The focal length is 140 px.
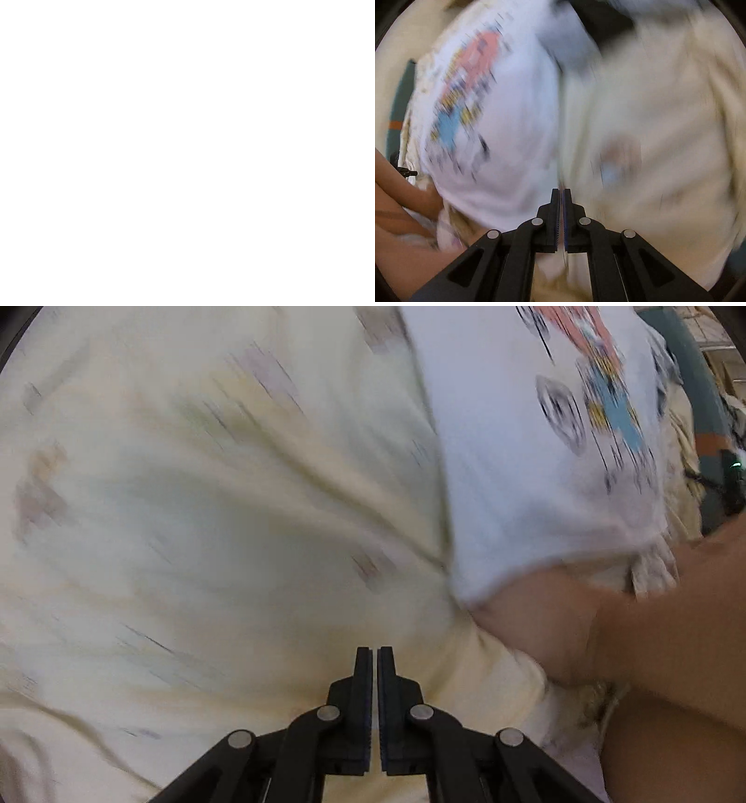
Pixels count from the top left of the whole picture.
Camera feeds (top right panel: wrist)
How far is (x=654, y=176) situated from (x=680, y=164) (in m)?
0.030

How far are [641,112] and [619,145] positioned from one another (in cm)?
4.2

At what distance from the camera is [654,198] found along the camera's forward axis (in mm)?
116

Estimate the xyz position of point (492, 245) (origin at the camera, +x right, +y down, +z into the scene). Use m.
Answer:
(-0.035, 0.048, 0.058)

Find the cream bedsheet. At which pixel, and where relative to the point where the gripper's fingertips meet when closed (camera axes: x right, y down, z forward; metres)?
(664, 115), offset (0.101, -0.074, -0.022)

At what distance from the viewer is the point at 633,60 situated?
0.393 feet

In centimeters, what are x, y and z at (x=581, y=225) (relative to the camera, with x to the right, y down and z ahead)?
(1.3, 4.2, 7.6)

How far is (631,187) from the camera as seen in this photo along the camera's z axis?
130mm

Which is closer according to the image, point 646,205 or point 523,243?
point 523,243

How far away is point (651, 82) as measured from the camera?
0.364ft

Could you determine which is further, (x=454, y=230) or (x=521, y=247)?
(x=454, y=230)

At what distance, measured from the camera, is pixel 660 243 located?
0.107 meters

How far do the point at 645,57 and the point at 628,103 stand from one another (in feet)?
0.220

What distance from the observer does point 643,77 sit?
4.55 inches

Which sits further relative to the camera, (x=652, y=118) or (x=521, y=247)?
(x=652, y=118)

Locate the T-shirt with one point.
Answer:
[513, 139]

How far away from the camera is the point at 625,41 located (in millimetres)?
120

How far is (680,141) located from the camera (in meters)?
0.099

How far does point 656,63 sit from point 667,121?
0.229 feet
